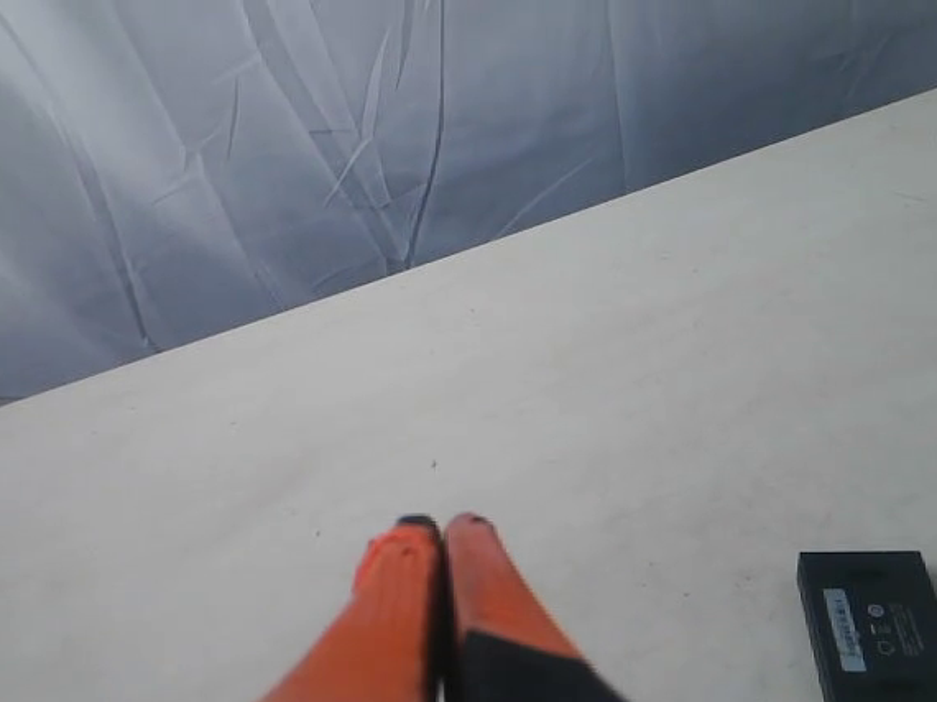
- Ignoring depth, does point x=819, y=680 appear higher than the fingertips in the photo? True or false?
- false
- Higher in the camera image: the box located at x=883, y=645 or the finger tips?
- the finger tips
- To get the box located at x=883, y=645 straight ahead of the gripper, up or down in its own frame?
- down
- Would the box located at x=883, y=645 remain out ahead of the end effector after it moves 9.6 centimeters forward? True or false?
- true
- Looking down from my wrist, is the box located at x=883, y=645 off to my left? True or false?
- false
